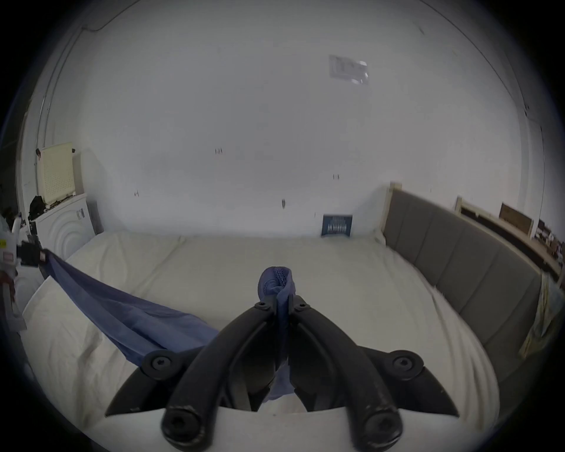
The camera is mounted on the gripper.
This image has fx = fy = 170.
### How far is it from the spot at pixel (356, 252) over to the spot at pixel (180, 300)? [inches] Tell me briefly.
That's roughly 29.3 in.

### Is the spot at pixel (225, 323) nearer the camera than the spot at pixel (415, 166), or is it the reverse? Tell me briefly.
The spot at pixel (225, 323) is nearer.

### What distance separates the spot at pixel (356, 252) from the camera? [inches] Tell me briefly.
Approximately 28.8 in.

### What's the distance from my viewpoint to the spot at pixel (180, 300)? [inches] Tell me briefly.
17.1 in.

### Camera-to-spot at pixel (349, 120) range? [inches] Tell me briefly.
Maybe 27.8 in.

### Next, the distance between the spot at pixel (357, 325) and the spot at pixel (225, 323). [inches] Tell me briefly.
It comes to 13.9 in.

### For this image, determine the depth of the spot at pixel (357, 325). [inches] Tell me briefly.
It's 14.6 in away.

